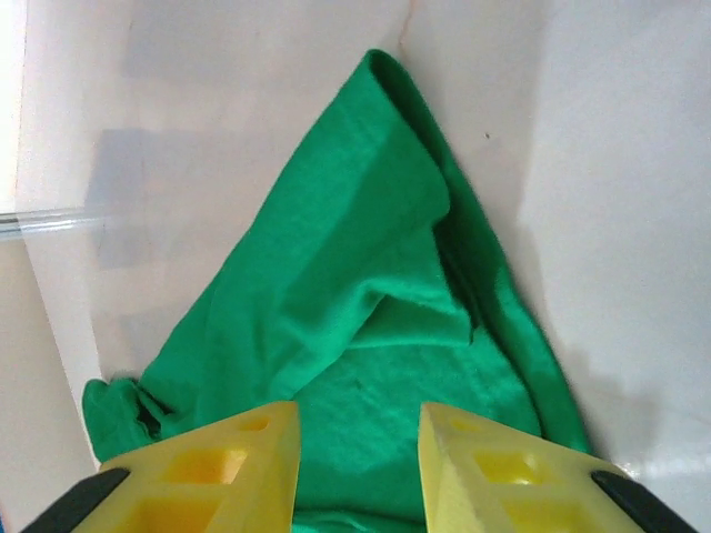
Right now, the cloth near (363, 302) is 7.9 centimeters from the gripper tips.
